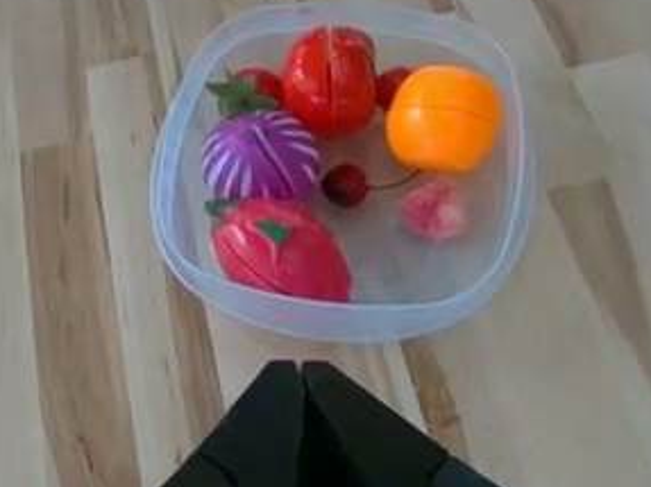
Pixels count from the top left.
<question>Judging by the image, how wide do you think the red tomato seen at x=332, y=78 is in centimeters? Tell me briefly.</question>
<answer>Probably around 4.7 cm.</answer>
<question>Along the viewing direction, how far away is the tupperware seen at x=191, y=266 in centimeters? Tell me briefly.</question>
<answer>Maybe 36.3 cm.</answer>
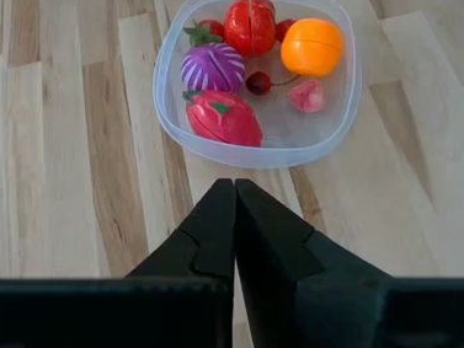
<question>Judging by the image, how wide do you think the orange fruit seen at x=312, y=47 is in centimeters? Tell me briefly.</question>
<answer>Probably around 5.2 cm.</answer>
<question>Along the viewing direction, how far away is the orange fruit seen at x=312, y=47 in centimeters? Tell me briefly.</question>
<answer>Maybe 33.7 cm.</answer>
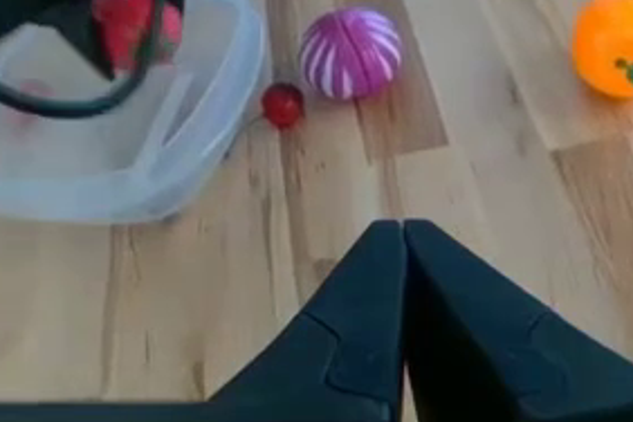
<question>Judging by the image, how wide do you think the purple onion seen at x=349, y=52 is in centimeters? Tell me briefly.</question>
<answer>Probably around 5.6 cm.</answer>
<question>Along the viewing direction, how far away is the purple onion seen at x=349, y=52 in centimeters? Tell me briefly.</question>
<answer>Maybe 39.5 cm.</answer>
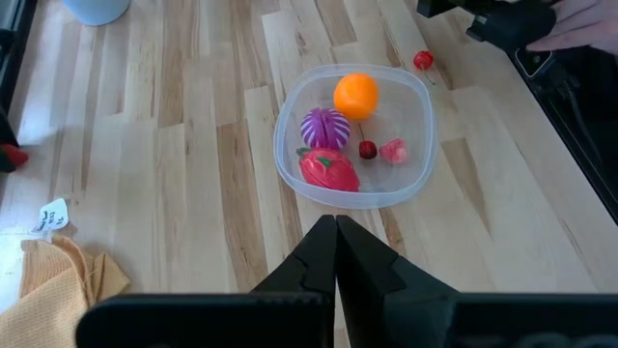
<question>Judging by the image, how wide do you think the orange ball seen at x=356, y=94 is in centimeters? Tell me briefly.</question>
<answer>Probably around 5.2 cm.</answer>
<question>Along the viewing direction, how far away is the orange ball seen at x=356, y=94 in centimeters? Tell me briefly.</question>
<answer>Maybe 36.1 cm.</answer>
